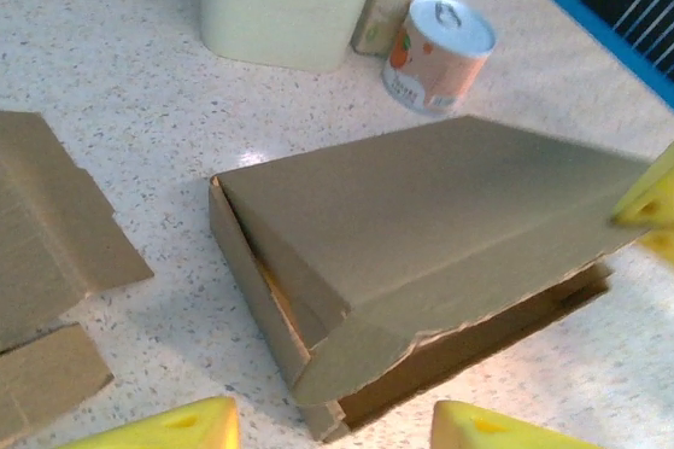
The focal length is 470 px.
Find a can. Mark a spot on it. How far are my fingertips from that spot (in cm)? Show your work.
Where the fingertips would meet: pixel (334, 425), depth ≈ 9.3 cm
Can: pixel (437, 54), depth ≈ 35.6 cm
Ahead = object depth - fingertip depth = 35.6 - 9.3 = 26.3 cm
Right of the fingertips ≈ 8.2 cm
Down from the fingertips ≈ -18.5 cm
Total distance = √(ahead² + right² + down²) = √(26.3² + 8.2² + (-18.5)²) = 33.2 cm
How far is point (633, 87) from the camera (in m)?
0.534
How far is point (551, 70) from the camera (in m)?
0.503
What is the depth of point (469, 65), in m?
0.363
